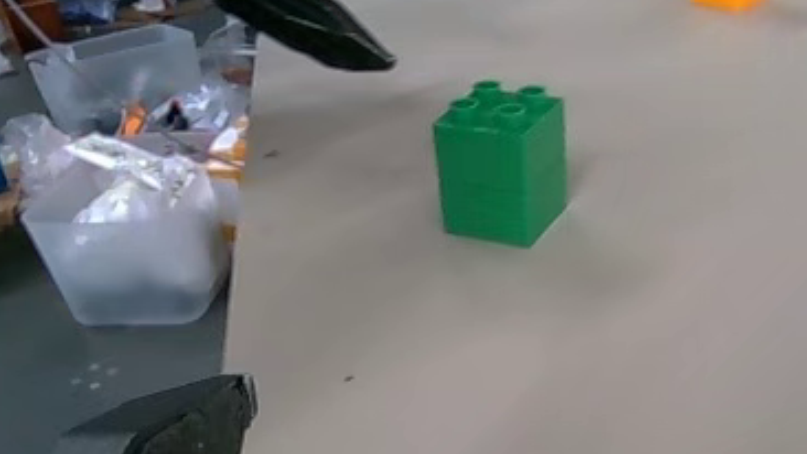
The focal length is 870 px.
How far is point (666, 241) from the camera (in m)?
0.269
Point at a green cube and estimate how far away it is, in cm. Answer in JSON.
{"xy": [499, 139], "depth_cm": 25.5}
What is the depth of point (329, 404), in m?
0.213
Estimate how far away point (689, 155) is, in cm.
31.6
